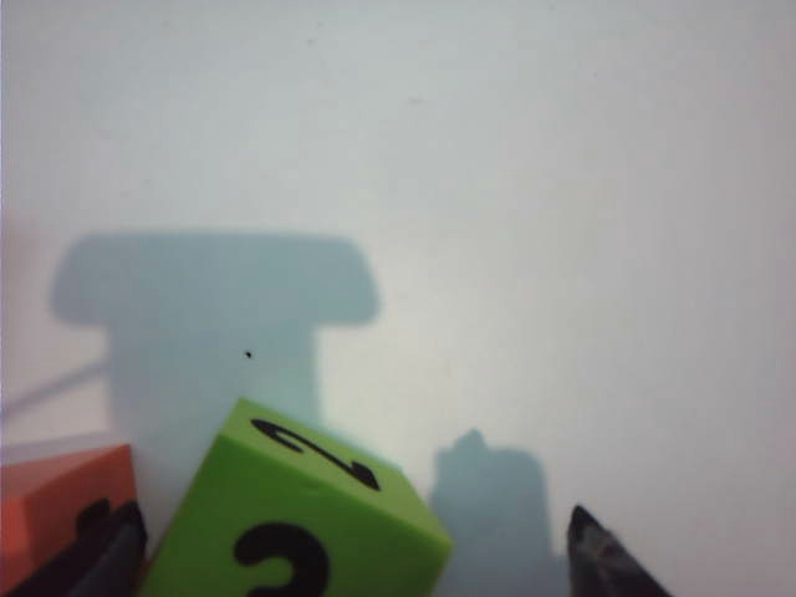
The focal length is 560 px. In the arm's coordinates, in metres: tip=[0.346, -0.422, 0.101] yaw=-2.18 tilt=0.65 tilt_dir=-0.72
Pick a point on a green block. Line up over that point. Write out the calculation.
Green block: pixel (299, 522)
Where the gripper would land: (353, 517)
Gap right in the image ~ -0.009 m
Gap up in the image ~ 0.000 m
Image right, in the arm's axes = (cos(yaw), sin(yaw)) = (cos(-2.18), sin(-2.18)) = (-0.572, -0.820)
Image up, in the arm's axes = (-sin(yaw), cos(yaw)) = (0.820, -0.572)
Move = gap right * image right + gap up * image up = -0.009 * (-0.572, -0.820) + 0.000 * (0.820, -0.572) = (0.005, 0.007) m
Target = tip + move = (0.346, -0.422) + (0.005, 0.007) = (0.351, -0.415) m
Length of the move = sqrt(0.005**2 + 0.007**2) = 0.009 m
Already lined up (within 0.02 m)? 0.009 < 0.02, so yes
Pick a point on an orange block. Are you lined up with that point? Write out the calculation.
Orange block: pixel (62, 498)
Where the gripper would land: (353, 517)
Gap right in the image ~ -0.056 m
Gap up in the image ~ 0.000 m
Image right, in the arm's axes = (cos(yaw), sin(yaw)) = (cos(-2.18), sin(-2.18)) = (-0.572, -0.820)
Image up, in the arm's axes = (-sin(yaw), cos(yaw)) = (0.820, -0.572)
Move = gap right * image right + gap up * image up = -0.056 * (-0.572, -0.820) + 0.000 * (0.820, -0.572) = (0.032, 0.046) m
Target = tip + move = (0.346, -0.422) + (0.032, 0.046) = (0.378, -0.376) m
Length of the move = sqrt(0.032**2 + 0.046**2) = 0.056 m
Lined up (within 0.02 m)? 0.056 >= 0.02, so no
